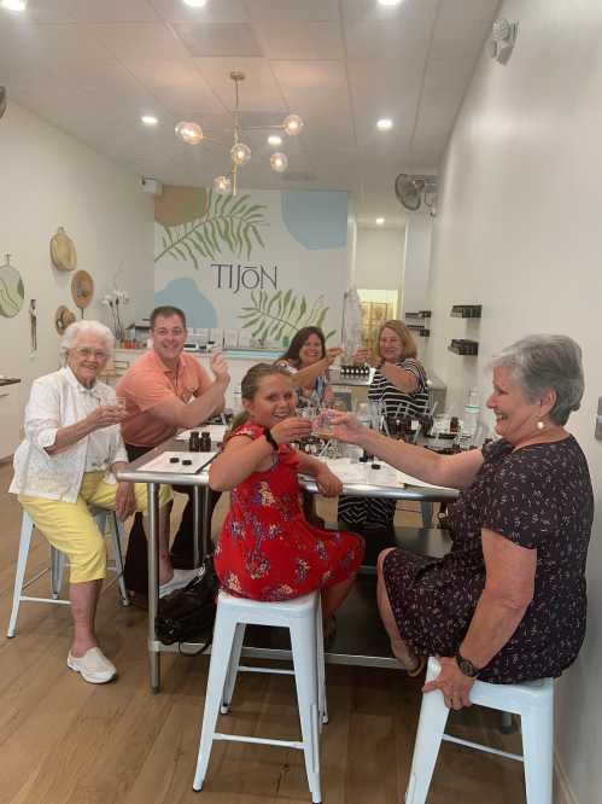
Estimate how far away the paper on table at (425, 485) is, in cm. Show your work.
Edges: (398, 472), (454, 488)
True size ≈ 19.4 cm
Apparent size = √((454 - 398)² + (488 - 472)²) = 58 px
Focal length ≈ 610 px
Distance from the camera = focal length · true size / apparent size = 610 · 19.4 / 58 = 204.0 cm
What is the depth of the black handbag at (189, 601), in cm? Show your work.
Edges: (211, 557), (198, 652)
True size ≈ 35.5 cm
Apparent size = √((211 - 198)² + (652 - 557)²) = 96 px
Distance from the camera = focal length · true size / apparent size = 610 · 35.5 / 96 = 225.6 cm
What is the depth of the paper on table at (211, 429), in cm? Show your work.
Edges: (178, 433), (225, 433)
True size ≈ 21.4 cm
Apparent size = 225 - 178 = 47 px
Distance from the camera = focal length · true size / apparent size = 610 · 21.4 / 47 = 277.7 cm
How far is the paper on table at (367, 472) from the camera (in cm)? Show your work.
Edges: (330, 469), (402, 478)
True size ≈ 25.8 cm
Apparent size = √((402 - 330)² + (478 - 469)²) = 73 px
Distance from the camera = focal length · true size / apparent size = 610 · 25.8 / 73 = 215.6 cm
